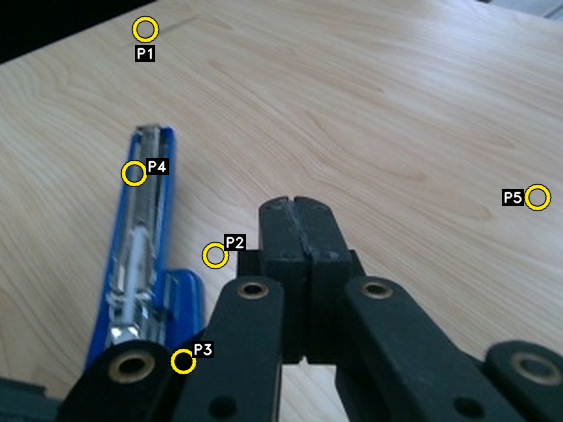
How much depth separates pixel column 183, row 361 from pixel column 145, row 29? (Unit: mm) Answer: 328 millimeters
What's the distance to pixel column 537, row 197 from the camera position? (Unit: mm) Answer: 223 millimeters
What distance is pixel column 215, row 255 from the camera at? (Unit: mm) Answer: 207 millimeters
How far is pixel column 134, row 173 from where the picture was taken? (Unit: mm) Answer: 197 millimeters
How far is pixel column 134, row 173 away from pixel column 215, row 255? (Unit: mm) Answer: 61 millimeters
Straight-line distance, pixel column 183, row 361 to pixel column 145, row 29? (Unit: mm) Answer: 412 millimeters
